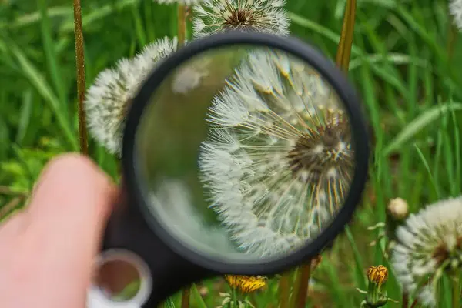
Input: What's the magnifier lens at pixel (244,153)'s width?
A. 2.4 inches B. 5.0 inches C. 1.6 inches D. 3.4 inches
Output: A.
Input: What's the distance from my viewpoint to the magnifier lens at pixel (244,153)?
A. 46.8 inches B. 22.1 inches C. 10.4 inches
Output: C.
